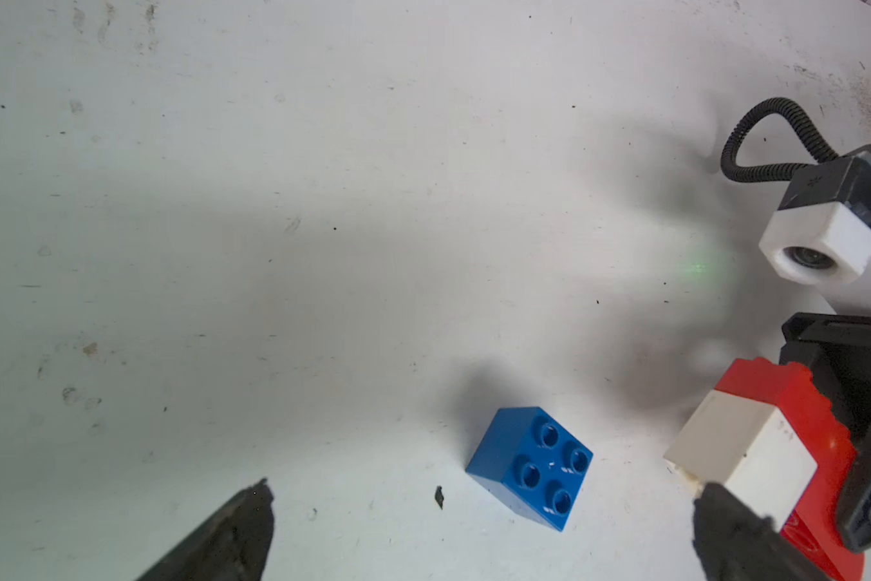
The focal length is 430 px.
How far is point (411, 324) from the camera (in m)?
0.21
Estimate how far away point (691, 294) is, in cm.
28.7
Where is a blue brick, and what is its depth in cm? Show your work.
Location: (530, 462)
Edges: (483, 436), (579, 488)
Span in the image = sqrt((579 - 483)^2 + (488 - 436)^2) = 109 px
True span ≈ 4.6 cm
Depth = focal length * true span / span in the image = 430 * 4.6 / 109 = 18.1 cm
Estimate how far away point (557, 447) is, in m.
0.17
